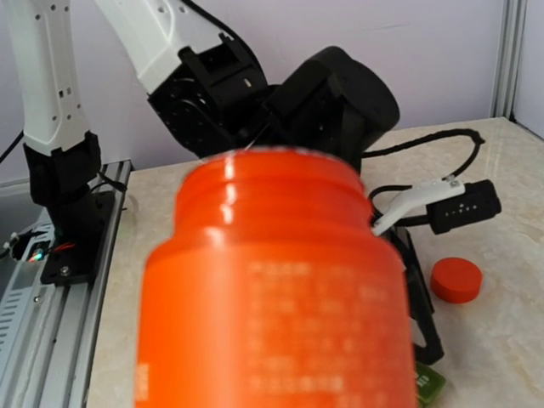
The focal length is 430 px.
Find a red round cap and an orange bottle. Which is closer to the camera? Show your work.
Red round cap: pixel (456, 278), depth ≈ 40.9 cm
Orange bottle: pixel (274, 308), depth ≈ 5.7 cm
Comparison: 5.7 < 40.9
Closer: orange bottle
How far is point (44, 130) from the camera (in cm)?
42.4
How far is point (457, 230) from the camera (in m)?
0.499
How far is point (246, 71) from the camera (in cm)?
31.5
